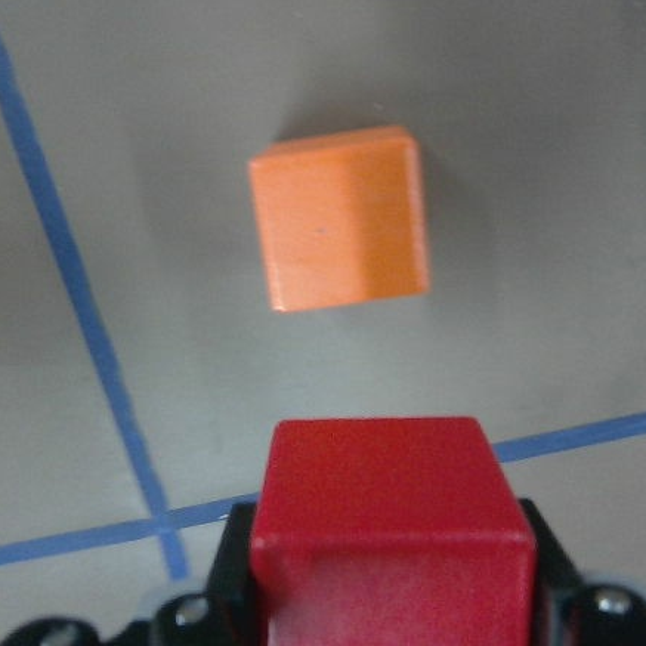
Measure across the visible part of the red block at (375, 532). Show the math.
Actual size ~ 4.9 cm
Edges: (253, 532), (529, 532)
Size in the image = 529 - 253 = 276 px
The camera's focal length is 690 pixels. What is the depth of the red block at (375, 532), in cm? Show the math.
Depth = focal length * actual size / size in the image = 690 * 4.9 / 276 = 12.3 cm
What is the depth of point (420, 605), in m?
0.122
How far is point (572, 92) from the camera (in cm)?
23.6
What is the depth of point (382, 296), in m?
0.212
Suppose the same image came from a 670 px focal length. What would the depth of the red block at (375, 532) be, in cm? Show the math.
Depth = focal length * actual size / size in the image = 670 * 4.9 / 276 = 11.9 cm
